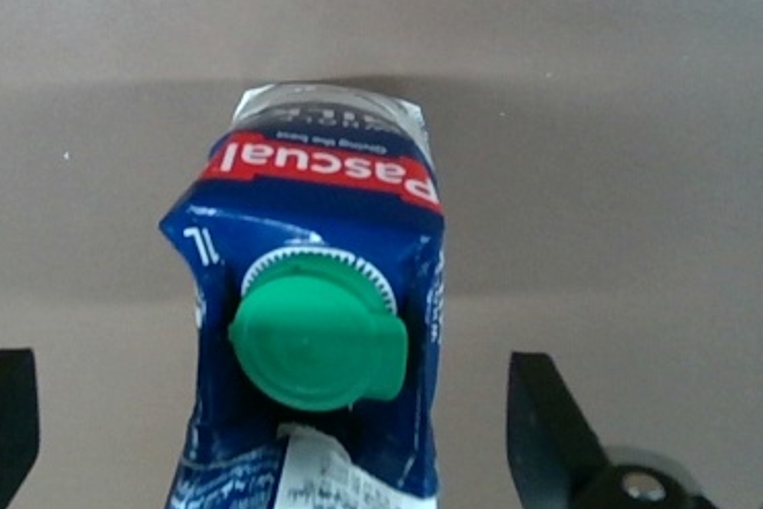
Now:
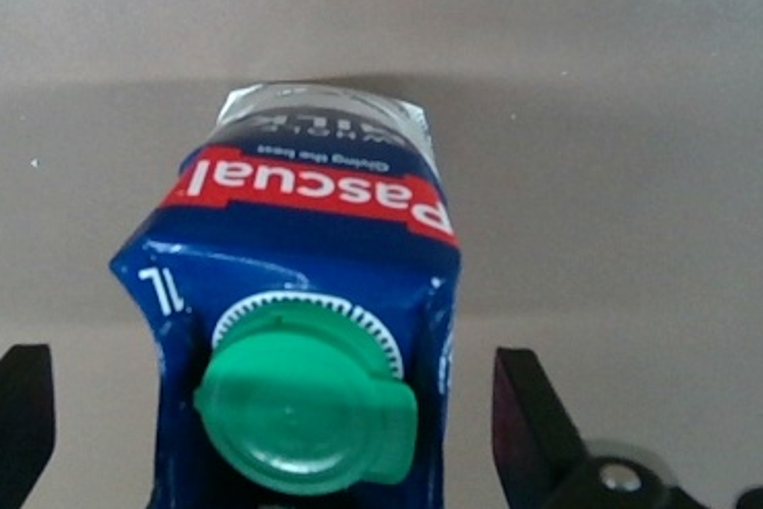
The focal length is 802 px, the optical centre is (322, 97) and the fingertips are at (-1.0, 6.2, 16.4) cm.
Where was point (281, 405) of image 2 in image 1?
[299, 337]
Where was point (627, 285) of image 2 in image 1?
[608, 269]
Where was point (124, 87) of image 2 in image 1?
[149, 87]
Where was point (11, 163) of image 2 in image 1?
[45, 156]
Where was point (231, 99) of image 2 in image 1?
[247, 98]
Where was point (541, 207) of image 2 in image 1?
[528, 196]
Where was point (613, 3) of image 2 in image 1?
[593, 10]
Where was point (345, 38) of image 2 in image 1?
[349, 42]
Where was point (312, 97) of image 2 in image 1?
[320, 94]
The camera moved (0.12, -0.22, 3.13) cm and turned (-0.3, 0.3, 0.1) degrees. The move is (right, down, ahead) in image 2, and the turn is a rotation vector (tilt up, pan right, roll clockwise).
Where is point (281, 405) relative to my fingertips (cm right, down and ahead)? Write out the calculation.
Same point in image 1: (299, 337)
Lens distortion: small
Without the rotation = (299, 337) rotated by (0.3, -0.3, -0.1) degrees = (295, 333)
Shift in y = 333 - 405 = -72 px
Pixels from centre = 333 - 97 = 236 px
Depth = (focal length * move down - pixels from centre * move ahead) / shift = (802 * (-0.22) - 236 * 3.13) / (-72) = (-176.44 - 738.68) / (-72) = -915.12 / (-72) = 12.7 cm
Right of the camera = (x - centre x) * depth / focal length = (281 - 322) * 12.7 / 802 = -0.6 cm
Down from the camera = (y - centre y) * depth / focal length = (405 - 97) * 12.7 / 802 = 4.9 cm
Offset = (right, down, depth) - fingertips = (-0.6, 4.9, 12.7) - (-1.0, 6.2, 16.4) = (0.4, -1.3, -3.7) cm
If I closed now, would that point be between the fingertips? maybe
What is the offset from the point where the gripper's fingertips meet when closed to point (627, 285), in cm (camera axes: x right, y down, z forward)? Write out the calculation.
Same point in image 1: (608, 269)
Lens distortion: small
Without the rotation = (608, 269) rotated by (0.3, -0.3, -0.1) degrees = (603, 264)
Shift in x = 603 - 627 = -24 px
Pixels from centre = 603 - 322 = 281 px
Depth = (focal length * move right - pixels from centre * move ahead) / shift = (802 * 0.12 - 281 * 3.13) / (-24) = (96.24 - 879.53) / (-24) = -783.29 / (-24) = 32.6 cm
Right of the camera ≈ 12.6 cm
Down from the camera ≈ 7.7 cm
Offset = (right, down, depth) - fingertips = (12.6, 7.7, 32.6) - (-1.0, 6.2, 16.4) = (13.6, 1.5, 16.2) cm
If I closed now, would that point be between the fingertips? no
